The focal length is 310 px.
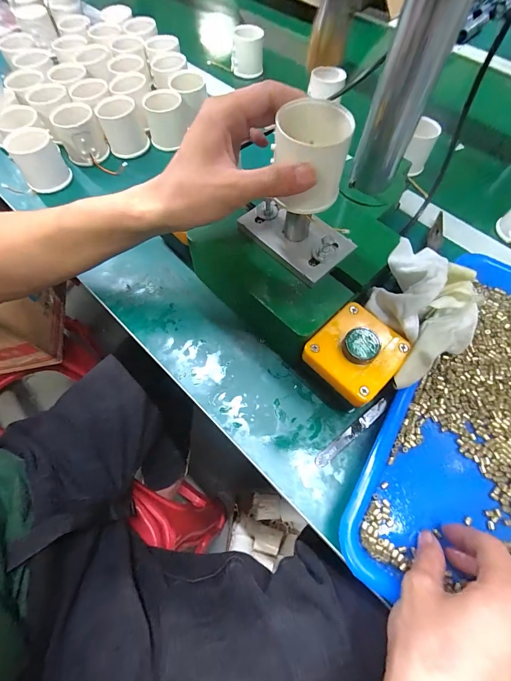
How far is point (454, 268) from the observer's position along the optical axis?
0.26 metres

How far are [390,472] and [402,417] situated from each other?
48 mm

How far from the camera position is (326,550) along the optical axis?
29.9 centimetres

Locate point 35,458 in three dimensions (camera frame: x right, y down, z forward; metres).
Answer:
(-0.284, 0.151, 0.395)

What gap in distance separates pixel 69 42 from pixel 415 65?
0.52 metres

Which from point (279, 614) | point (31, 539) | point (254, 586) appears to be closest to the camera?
point (279, 614)

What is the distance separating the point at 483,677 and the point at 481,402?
198mm

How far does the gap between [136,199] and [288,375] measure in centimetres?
20.0

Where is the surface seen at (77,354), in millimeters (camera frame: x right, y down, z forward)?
(-542, 44, 937)

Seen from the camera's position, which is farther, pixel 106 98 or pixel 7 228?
pixel 106 98

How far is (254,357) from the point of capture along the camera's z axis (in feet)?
1.02

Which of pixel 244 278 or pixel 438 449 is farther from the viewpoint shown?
pixel 244 278

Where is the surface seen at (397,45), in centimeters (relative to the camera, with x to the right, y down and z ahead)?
(10.3, -21.5, 22.3)

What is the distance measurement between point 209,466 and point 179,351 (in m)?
0.59

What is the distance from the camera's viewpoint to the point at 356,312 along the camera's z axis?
271mm

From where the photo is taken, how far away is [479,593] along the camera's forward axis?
0.17 meters

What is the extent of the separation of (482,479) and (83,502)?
434 millimetres

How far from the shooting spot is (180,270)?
357 millimetres

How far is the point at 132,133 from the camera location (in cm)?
45.1

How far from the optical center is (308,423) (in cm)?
28.2

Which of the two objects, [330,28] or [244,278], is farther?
[244,278]

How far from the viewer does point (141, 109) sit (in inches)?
16.07

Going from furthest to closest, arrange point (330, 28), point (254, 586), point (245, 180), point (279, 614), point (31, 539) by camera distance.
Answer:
point (31, 539)
point (254, 586)
point (279, 614)
point (245, 180)
point (330, 28)
